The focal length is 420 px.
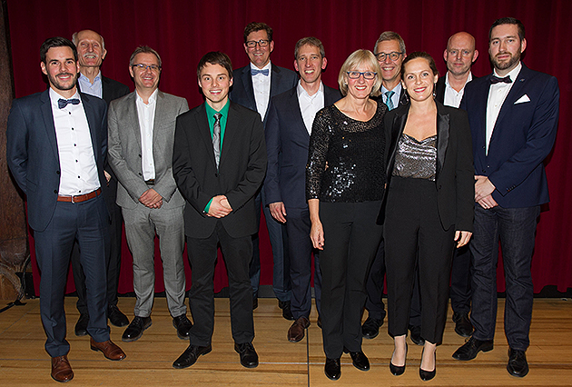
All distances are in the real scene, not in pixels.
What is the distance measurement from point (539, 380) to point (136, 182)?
312 cm

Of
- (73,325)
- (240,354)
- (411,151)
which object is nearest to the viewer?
(411,151)

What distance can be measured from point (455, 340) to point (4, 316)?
12.8 ft

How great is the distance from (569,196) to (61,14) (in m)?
5.07

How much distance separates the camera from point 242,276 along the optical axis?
113 inches

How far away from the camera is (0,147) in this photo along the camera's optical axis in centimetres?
404

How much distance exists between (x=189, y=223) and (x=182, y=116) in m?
0.72

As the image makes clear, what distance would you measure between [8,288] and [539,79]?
4.96 m

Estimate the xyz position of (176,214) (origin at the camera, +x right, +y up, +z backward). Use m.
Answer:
(-0.85, -0.17, -3.26)

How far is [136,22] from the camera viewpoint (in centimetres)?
388

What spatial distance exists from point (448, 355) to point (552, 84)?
201 cm

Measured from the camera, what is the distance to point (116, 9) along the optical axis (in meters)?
3.88

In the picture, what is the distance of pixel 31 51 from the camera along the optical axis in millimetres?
3943

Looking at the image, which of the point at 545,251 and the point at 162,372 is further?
the point at 545,251

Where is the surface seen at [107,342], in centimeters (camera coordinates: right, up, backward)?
(-130, -109, -306)

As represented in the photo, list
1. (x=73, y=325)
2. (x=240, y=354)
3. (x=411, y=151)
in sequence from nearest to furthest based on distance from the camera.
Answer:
1. (x=411, y=151)
2. (x=240, y=354)
3. (x=73, y=325)

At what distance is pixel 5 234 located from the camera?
13.6 feet

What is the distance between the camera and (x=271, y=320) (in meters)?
3.68

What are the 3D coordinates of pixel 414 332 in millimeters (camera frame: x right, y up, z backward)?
(996, -1074, -3252)

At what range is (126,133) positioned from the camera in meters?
3.19

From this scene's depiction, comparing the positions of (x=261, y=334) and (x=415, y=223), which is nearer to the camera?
(x=415, y=223)

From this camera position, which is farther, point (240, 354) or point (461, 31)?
point (461, 31)

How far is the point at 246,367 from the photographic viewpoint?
293 cm
